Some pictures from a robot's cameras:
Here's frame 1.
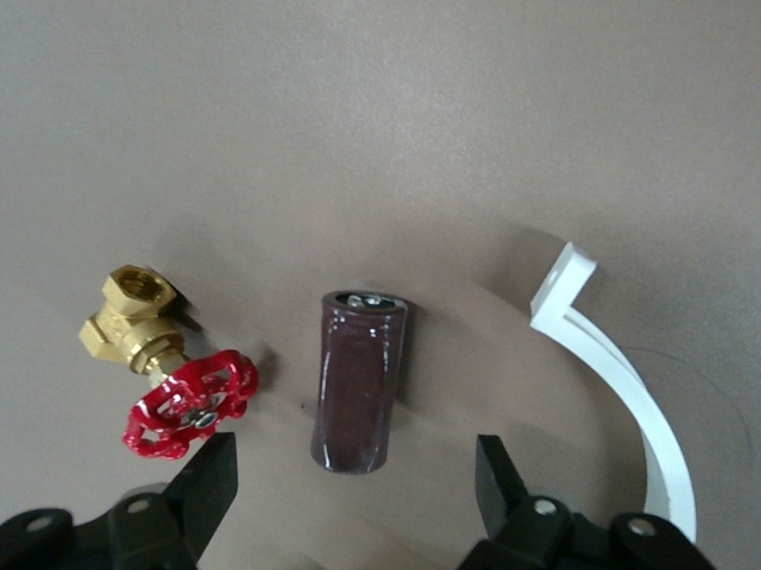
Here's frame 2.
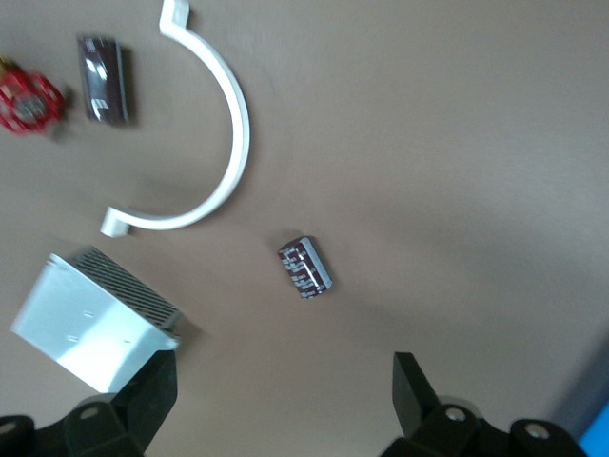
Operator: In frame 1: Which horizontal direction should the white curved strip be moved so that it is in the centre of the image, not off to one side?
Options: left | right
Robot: left
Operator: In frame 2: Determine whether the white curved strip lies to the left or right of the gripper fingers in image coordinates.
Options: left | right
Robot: left
